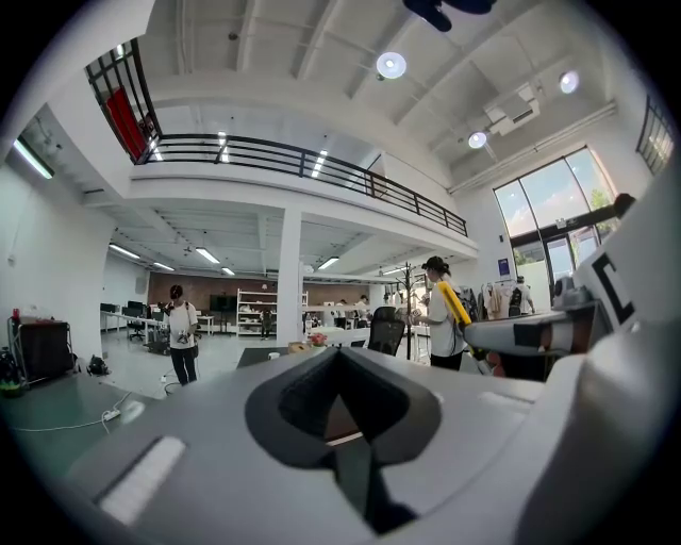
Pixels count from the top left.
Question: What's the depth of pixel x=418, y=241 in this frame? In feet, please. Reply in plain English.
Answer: Pixel x=418, y=241 appears at a camera distance of 9.1 ft.

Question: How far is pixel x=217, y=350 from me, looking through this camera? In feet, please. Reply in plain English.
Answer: Pixel x=217, y=350 appears at a camera distance of 11.1 ft.

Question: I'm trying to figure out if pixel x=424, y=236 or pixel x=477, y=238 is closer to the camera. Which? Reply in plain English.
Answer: Looking at pixel x=424, y=236 and pixel x=477, y=238, the camera sits closer to pixel x=424, y=236.

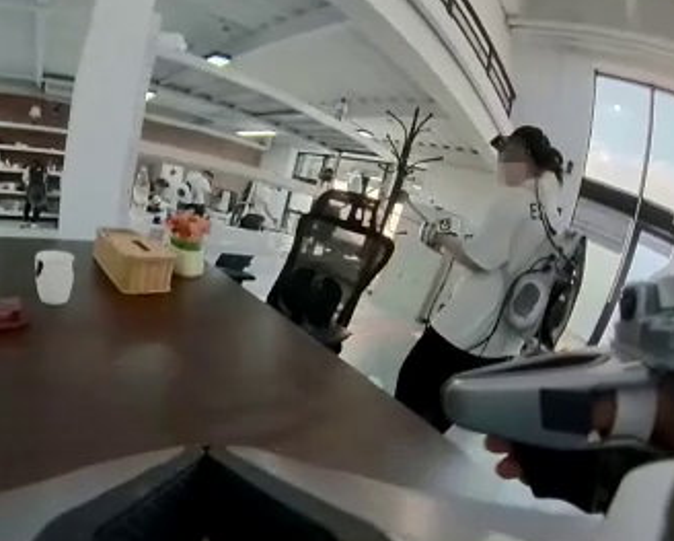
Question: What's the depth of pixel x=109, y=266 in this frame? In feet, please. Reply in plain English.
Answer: Pixel x=109, y=266 appears at a camera distance of 2.0 ft.

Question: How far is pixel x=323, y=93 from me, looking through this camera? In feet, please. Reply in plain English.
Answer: Pixel x=323, y=93 appears at a camera distance of 13.2 ft.

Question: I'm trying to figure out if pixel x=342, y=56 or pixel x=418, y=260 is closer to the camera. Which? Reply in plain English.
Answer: Looking at pixel x=342, y=56 and pixel x=418, y=260, the camera sits closer to pixel x=342, y=56.

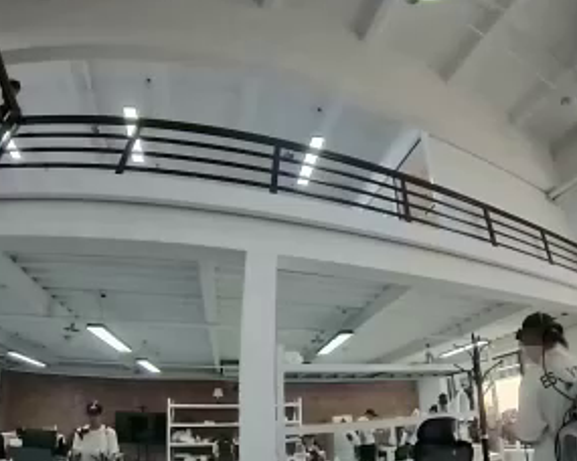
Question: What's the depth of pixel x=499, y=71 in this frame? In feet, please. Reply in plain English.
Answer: Pixel x=499, y=71 appears at a camera distance of 13.6 ft.

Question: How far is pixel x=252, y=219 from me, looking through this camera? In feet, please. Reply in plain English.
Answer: Pixel x=252, y=219 appears at a camera distance of 7.4 ft.

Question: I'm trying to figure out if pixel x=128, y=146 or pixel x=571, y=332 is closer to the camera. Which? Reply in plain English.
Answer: Looking at pixel x=128, y=146 and pixel x=571, y=332, the camera sits closer to pixel x=128, y=146.

